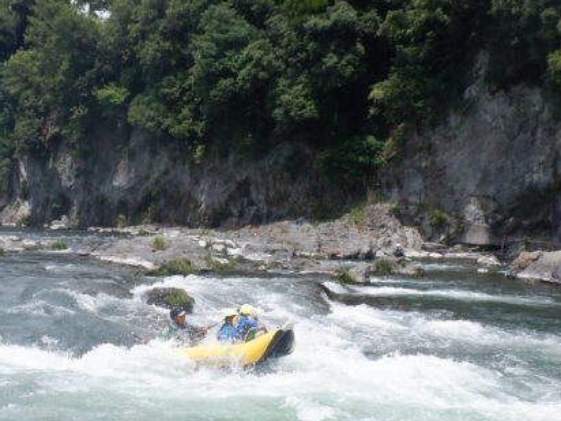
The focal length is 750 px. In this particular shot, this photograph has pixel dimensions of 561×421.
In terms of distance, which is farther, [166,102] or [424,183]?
[166,102]

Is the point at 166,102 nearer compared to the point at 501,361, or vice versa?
the point at 501,361

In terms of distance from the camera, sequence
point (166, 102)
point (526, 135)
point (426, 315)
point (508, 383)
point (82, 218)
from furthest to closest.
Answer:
point (82, 218) → point (166, 102) → point (526, 135) → point (426, 315) → point (508, 383)

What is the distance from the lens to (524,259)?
25219 mm

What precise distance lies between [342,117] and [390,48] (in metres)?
3.72

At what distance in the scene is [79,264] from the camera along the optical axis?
25062 mm

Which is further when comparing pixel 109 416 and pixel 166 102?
pixel 166 102

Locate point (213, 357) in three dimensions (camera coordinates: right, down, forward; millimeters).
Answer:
(-1157, 2521, 12726)

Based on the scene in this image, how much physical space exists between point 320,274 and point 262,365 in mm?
11222

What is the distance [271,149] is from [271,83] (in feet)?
11.5

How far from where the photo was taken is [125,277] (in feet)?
72.5

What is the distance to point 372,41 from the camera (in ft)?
112

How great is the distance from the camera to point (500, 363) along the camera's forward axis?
13.7 metres

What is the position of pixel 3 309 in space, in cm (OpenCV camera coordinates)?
(-624, 223, 1655)

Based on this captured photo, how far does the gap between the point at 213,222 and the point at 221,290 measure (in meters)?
18.8

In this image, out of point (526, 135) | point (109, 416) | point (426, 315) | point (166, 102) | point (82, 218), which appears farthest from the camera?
point (82, 218)

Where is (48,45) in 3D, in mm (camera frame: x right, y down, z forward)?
(-13713, -9686, 44531)

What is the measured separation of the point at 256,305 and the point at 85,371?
20.6ft

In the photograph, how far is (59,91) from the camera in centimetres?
4550

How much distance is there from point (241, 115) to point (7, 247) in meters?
13.1

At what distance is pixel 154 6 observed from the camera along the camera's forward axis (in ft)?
133

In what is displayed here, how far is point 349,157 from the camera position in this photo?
3408 centimetres

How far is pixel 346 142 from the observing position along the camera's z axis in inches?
1365
